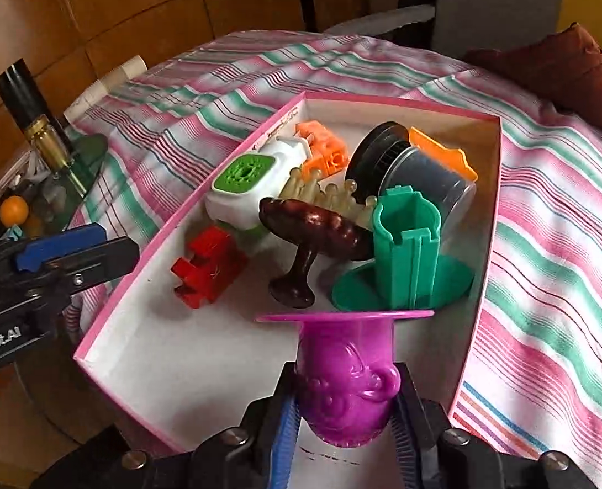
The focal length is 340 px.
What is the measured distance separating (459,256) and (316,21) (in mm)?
1270

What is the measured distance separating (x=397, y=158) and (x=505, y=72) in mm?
318

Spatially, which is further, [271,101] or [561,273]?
[271,101]

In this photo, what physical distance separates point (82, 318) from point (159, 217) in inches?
4.18

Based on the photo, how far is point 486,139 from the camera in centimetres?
24.2

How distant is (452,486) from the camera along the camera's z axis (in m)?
0.056

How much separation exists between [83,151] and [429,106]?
0.518 metres

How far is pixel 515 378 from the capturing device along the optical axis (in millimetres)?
131

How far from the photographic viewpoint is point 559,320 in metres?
0.141

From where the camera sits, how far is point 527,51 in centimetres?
29.1

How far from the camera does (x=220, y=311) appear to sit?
0.637ft

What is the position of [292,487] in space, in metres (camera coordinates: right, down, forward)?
(-0.007, 0.106, 0.122)

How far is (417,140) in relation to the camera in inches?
8.87

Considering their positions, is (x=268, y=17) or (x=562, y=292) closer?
(x=562, y=292)

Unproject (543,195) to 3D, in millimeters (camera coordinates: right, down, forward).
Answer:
(178, -42, 205)

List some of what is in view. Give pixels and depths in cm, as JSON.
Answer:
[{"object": "pink box", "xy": [485, 250], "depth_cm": 15.6}, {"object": "red block", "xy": [209, 266], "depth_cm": 18.7}, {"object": "green holder", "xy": [407, 255], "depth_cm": 13.4}, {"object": "purple toy cup", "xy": [347, 382], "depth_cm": 9.1}, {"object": "black jar", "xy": [407, 173], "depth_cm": 17.7}, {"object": "dark brown stand", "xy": [316, 228], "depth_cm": 15.0}]

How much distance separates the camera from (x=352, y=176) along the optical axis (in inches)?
7.47
